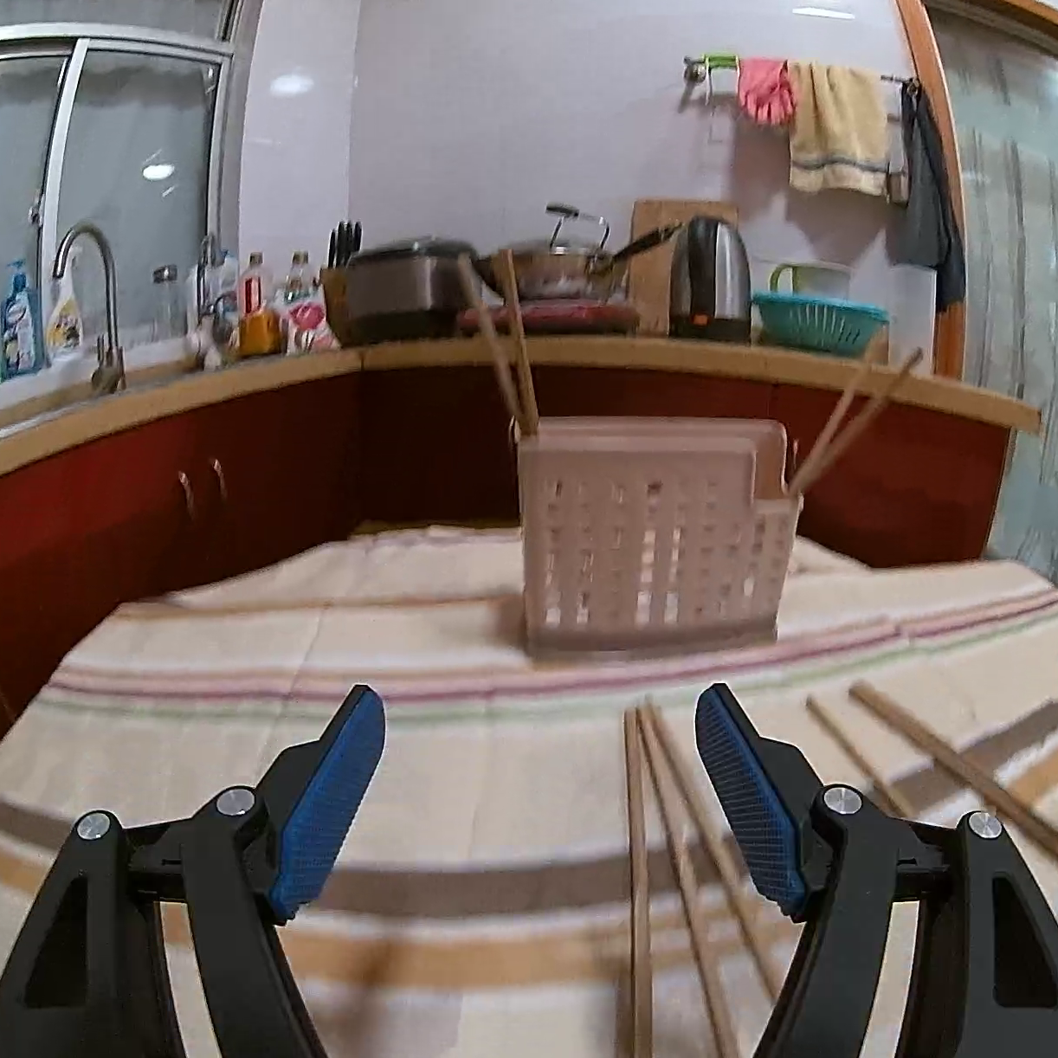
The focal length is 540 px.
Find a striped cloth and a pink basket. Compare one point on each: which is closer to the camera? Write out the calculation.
Striped cloth: at (461, 951), depth ≈ 16.7 cm
Pink basket: at (659, 529), depth ≈ 31.0 cm
Compare the depths: 16.7 < 31.0
Closer: striped cloth
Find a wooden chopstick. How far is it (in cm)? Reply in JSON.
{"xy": [866, 693], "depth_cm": 29.5}
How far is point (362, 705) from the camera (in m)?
0.106
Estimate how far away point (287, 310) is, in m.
1.032
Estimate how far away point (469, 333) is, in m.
0.951
